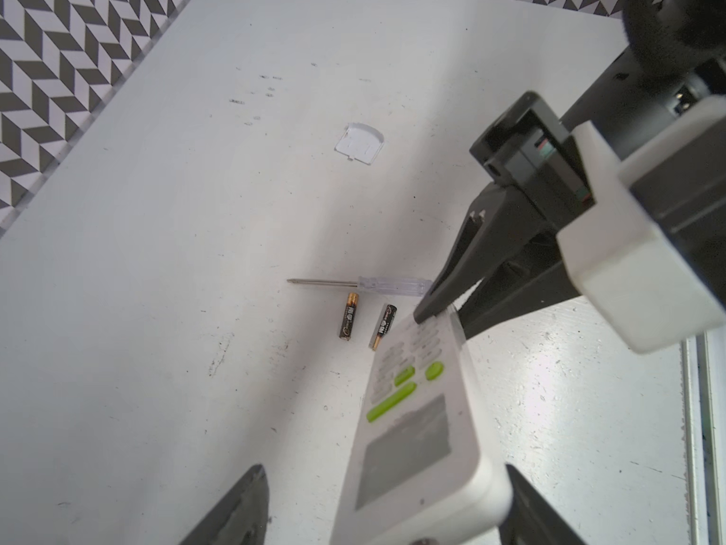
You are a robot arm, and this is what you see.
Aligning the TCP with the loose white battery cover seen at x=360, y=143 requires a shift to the left.
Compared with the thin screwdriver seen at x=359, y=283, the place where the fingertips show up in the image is lower.
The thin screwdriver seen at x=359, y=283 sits 23.0 cm from the gripper's fingertips.
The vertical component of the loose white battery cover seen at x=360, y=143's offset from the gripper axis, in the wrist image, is 7.2 cm up.
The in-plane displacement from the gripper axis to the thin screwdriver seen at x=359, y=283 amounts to 1.1 cm left and 4.1 cm down.
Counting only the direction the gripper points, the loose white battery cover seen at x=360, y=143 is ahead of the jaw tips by 36.3 cm.
